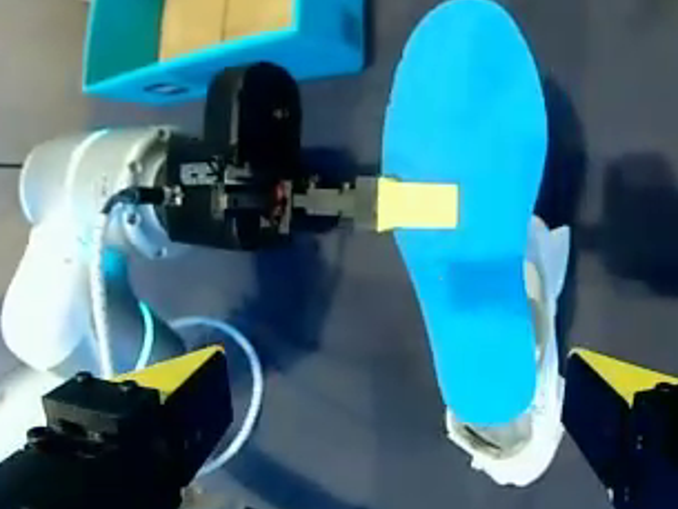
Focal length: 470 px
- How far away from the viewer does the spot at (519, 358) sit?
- ~239 mm
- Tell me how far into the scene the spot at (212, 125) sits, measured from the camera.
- ~258 mm
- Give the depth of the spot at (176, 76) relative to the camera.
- ~504 mm
